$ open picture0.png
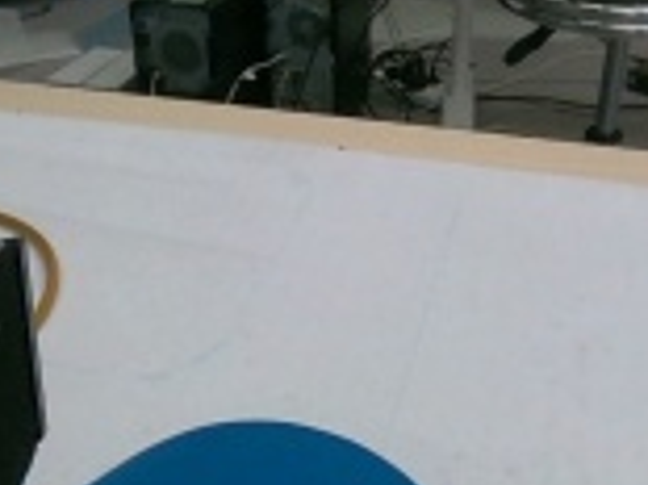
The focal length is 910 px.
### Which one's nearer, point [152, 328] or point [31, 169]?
point [152, 328]

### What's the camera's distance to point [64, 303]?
about 37.6 centimetres

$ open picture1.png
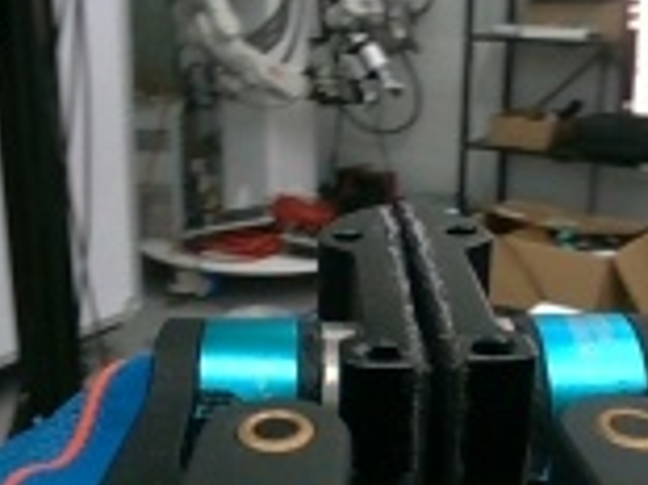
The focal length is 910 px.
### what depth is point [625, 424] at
about 7.2 centimetres

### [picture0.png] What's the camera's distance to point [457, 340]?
about 35.1 centimetres

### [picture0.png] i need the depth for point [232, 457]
about 26.8 centimetres

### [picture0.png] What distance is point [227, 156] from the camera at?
about 48.9 centimetres

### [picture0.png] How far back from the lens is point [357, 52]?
about 199.2 centimetres

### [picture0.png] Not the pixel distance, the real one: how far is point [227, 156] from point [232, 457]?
about 24.8 centimetres

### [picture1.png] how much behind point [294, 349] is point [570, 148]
about 298.7 centimetres

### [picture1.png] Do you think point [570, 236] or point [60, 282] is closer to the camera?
point [60, 282]

